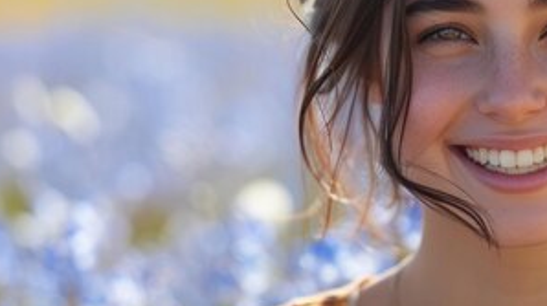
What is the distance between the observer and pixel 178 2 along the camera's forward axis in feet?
89.6

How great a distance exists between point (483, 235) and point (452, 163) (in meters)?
0.12

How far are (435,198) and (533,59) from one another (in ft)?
0.84

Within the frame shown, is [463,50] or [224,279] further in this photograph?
[224,279]

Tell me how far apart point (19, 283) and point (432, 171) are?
2.21m

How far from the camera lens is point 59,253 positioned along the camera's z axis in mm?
4649

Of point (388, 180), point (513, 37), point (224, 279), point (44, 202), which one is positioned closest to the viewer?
point (513, 37)

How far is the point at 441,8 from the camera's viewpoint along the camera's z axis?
3.07 m

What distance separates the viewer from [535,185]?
10.1 ft

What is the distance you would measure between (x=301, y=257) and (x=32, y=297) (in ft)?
2.91

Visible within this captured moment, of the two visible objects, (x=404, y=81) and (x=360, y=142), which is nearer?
(x=404, y=81)

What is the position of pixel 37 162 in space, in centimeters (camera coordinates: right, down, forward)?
(-101, 4, 905)

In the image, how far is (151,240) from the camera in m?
8.39

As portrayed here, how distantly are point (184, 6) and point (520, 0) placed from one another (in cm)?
2305

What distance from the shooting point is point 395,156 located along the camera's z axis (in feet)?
10.3

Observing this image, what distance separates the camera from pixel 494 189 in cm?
308

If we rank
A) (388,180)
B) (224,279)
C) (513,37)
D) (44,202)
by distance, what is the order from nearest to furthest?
(513,37) → (388,180) → (224,279) → (44,202)

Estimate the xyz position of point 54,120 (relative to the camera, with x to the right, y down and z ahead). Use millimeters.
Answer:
(-983, -149, 9502)

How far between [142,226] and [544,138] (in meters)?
5.82

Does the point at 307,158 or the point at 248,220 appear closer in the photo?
the point at 307,158

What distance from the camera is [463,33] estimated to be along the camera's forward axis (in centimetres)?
309

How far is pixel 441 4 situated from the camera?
10.1 ft

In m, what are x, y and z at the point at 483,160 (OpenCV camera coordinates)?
(0.31, 0.01, 3.07)
